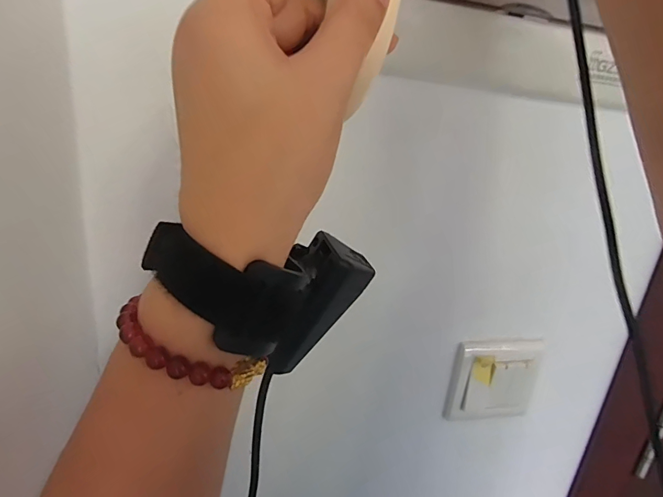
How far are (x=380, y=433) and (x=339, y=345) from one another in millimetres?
95

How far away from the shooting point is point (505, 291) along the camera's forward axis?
373 millimetres

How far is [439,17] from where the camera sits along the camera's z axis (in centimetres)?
26.7

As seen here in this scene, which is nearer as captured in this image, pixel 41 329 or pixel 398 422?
pixel 41 329

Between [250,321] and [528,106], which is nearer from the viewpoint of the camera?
[250,321]

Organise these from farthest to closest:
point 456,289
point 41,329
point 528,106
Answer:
point 456,289, point 528,106, point 41,329

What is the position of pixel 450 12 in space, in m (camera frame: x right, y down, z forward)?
(0.076, -0.150, 0.265)

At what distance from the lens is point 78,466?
16.5cm

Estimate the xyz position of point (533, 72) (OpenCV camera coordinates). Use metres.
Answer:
(0.136, -0.118, 0.279)

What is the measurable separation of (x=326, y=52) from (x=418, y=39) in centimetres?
16.6

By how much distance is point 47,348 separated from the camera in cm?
22.4

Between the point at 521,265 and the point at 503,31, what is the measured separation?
18.9 centimetres

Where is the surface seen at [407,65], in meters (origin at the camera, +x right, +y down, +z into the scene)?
(0.052, -0.125, 0.286)

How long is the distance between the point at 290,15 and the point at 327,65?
4.8 cm

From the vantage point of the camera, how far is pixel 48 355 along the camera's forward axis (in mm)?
223

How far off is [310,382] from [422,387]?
0.108 metres

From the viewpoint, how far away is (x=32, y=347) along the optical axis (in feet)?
0.712

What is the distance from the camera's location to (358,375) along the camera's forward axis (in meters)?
0.394

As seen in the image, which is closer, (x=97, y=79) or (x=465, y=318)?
(x=97, y=79)

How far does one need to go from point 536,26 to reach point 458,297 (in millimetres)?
223

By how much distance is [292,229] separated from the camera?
148 millimetres

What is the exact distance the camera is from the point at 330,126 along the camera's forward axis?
0.471 ft

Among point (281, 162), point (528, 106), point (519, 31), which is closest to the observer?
point (281, 162)
